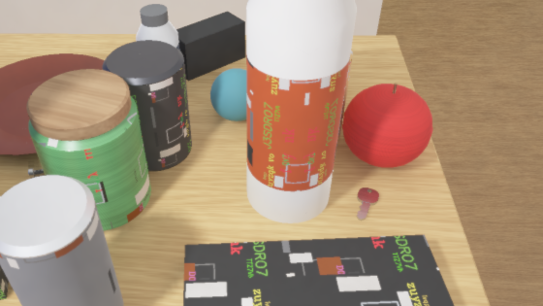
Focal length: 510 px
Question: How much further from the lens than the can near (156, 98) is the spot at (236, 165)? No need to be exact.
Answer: By about 7 centimeters.

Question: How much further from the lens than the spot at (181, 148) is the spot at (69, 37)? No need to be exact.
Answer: By about 20 centimeters.

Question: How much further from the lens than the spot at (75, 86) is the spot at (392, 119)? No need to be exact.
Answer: By about 7 centimeters.

